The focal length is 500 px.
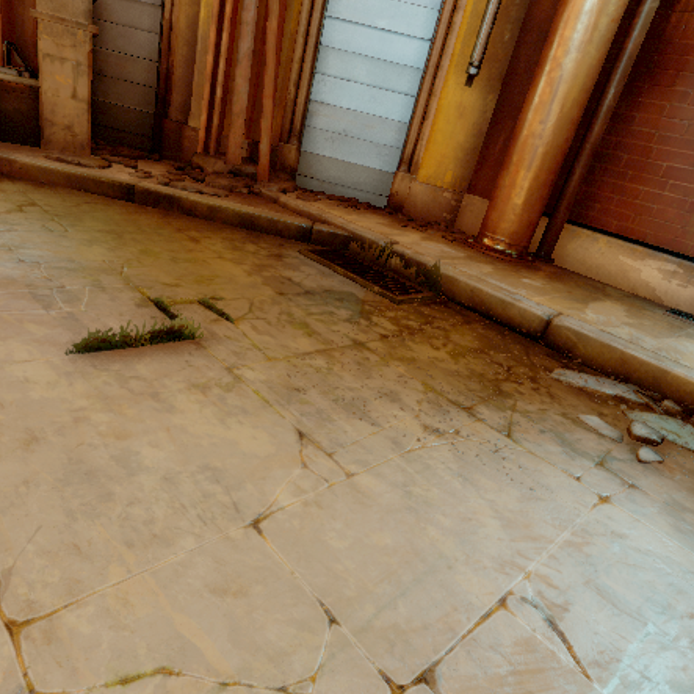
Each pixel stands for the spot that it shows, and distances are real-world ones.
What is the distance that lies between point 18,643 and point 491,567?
1.20 meters

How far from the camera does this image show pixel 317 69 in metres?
5.71

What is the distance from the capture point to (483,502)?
1.75m

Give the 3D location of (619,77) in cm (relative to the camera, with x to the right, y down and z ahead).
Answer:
(237, -234, 455)

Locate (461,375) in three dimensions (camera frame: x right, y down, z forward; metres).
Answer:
(0.60, 0.15, 2.68)

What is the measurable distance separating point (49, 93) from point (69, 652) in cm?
534

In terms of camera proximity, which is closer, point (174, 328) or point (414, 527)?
point (414, 527)

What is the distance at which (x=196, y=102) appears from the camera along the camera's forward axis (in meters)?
5.50

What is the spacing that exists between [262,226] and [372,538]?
11.4 feet

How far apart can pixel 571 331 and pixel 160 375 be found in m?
2.58

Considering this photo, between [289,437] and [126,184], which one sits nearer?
[289,437]

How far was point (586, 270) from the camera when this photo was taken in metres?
5.19

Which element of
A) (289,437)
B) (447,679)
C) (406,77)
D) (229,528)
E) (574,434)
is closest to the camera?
(447,679)

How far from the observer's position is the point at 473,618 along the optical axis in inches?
51.3

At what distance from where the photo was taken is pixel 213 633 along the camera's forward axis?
1.08 metres

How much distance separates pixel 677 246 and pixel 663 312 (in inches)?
26.2

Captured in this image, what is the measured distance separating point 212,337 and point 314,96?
4468mm

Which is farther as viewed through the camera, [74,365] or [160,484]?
[74,365]

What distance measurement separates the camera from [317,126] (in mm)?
5941

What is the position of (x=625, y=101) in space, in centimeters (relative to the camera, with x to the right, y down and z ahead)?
(251, -222, 471)

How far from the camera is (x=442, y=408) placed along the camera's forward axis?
7.54ft

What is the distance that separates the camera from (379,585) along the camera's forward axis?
132cm

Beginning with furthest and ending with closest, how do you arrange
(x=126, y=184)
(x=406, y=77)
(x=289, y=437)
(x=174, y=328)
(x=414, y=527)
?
(x=406, y=77) > (x=126, y=184) > (x=174, y=328) > (x=289, y=437) > (x=414, y=527)
